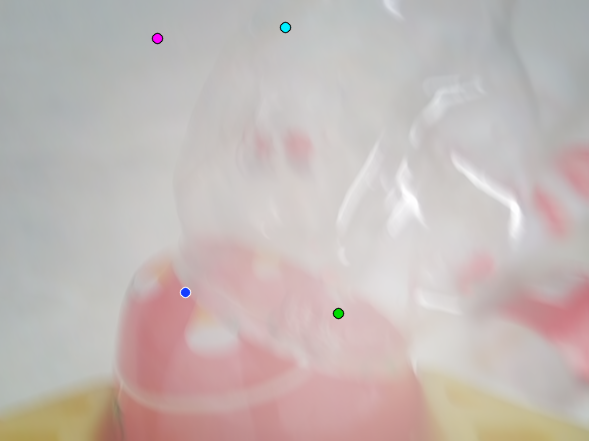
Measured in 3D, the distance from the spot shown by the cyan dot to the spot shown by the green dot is 0.29 meters.
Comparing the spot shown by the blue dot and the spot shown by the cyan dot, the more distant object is the spot shown by the cyan dot.
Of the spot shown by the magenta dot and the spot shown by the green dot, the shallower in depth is the spot shown by the green dot.
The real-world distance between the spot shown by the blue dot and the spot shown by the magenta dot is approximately 0.26 meters.
